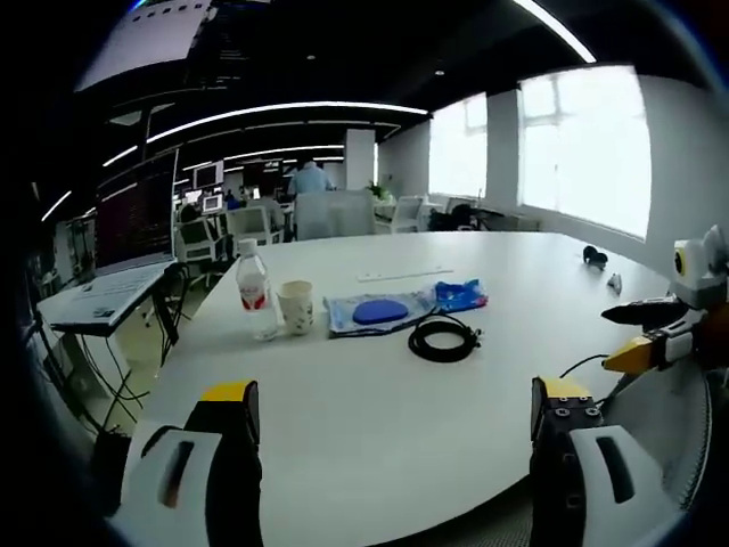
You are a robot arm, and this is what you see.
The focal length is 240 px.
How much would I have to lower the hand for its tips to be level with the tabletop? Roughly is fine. The drop is 15 cm.
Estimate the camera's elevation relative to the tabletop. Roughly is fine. The camera is at 25 cm.
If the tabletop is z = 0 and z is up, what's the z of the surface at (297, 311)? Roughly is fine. Its height is 5 cm.
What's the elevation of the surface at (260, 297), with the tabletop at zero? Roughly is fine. Its height is 9 cm.
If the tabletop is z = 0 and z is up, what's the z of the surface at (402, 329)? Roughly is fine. It's 0 cm up.
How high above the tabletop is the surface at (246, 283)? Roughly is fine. Its height is 11 cm.
